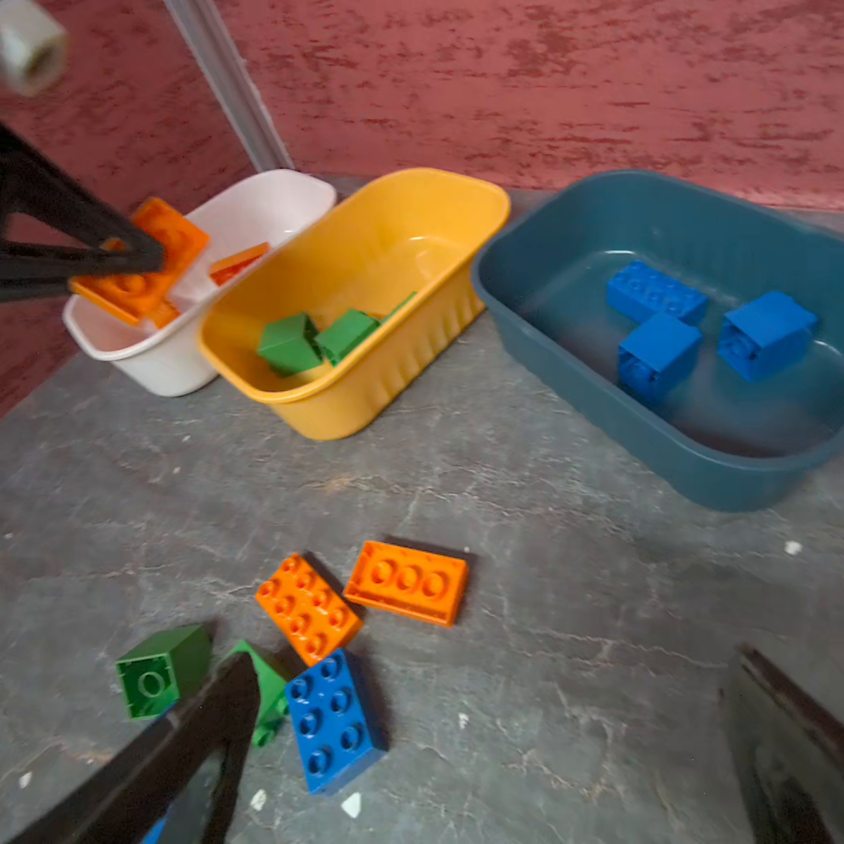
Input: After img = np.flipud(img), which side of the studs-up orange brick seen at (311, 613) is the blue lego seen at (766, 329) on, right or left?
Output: right
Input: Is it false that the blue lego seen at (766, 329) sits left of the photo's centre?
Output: yes
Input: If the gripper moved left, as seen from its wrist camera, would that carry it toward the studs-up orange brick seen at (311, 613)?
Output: yes
